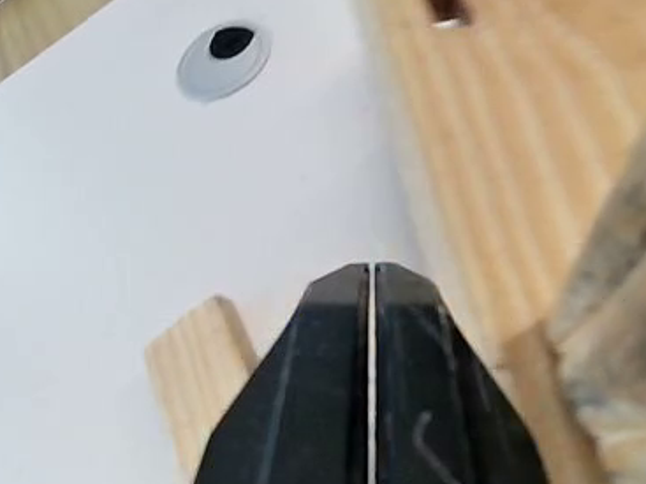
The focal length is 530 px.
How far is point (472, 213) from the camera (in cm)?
13.4
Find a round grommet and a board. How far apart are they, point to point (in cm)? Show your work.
Round grommet: pixel (222, 62), depth ≈ 29.8 cm
Board: pixel (527, 29), depth ≈ 17.2 cm
Gap in the image plane ≈ 13.3 cm
Depth gap = 29.8 - 17.2 = 12.6 cm
Total distance = √(gap in the image plane² + depth gap²) = √(13.3² + 12.6²) = 18.3 cm
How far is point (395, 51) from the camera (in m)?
0.163
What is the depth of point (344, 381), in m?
0.065
